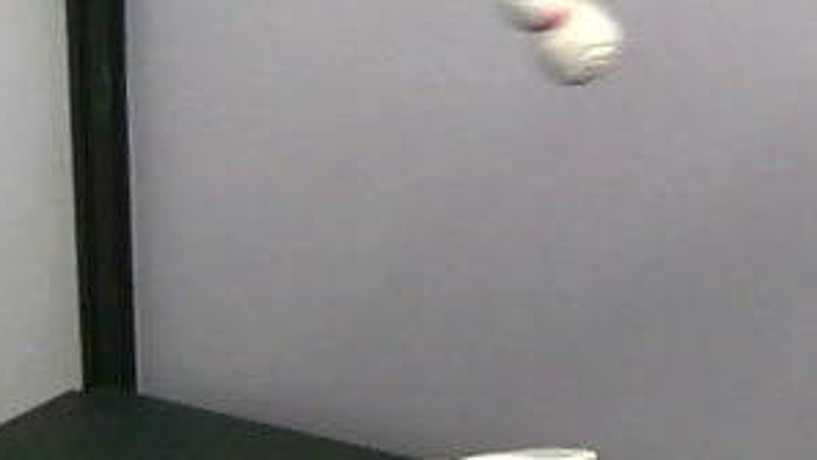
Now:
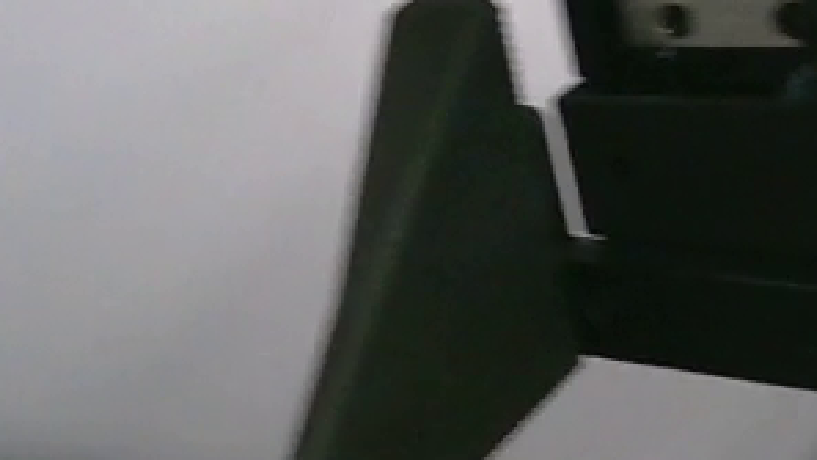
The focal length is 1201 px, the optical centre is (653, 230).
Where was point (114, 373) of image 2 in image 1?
[434, 360]
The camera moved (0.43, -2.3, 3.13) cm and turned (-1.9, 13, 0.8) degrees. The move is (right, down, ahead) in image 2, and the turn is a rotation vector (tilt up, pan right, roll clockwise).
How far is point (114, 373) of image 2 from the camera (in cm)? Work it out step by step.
Match in image 1: (434, 360)
Lens distortion: small
With the camera's turn undone = (434, 360) rotated by (1.9, -13, -0.8) degrees = (138, 333)
Parallax in y = 333 - 373 = -40 px
Pixels from centre = 333 - 230 = 103 px
Depth = (focal length * move down - pixels from centre * move ahead) / parallax = (1201 * (-2.3) - 103 * 3.13) / (-40) = (-2762.3 - 322.39) / (-40) = -3084.69 / (-40) = 77.1 cm
